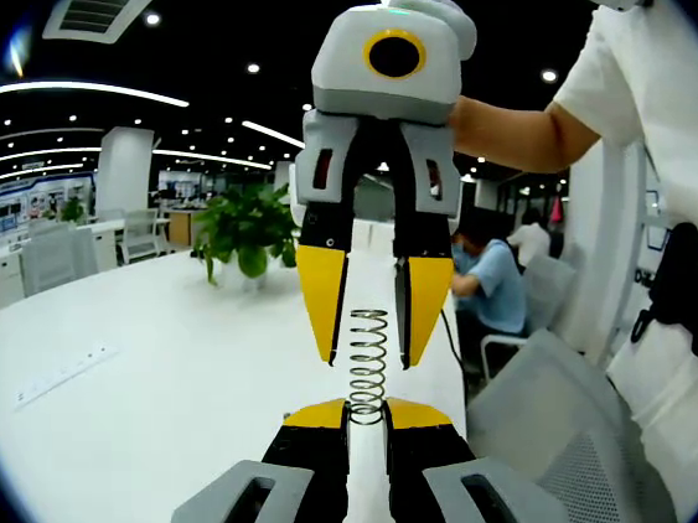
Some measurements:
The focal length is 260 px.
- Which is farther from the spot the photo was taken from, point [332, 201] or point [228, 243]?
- Point [228, 243].
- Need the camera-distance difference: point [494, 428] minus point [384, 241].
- Approx. -1.255 m.
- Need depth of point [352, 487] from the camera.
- Approx. 0.193 m.
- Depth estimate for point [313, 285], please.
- Approx. 0.108 m.
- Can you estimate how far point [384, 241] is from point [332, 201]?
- Approx. 1.402 m.
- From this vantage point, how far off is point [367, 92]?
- Approx. 0.115 m.
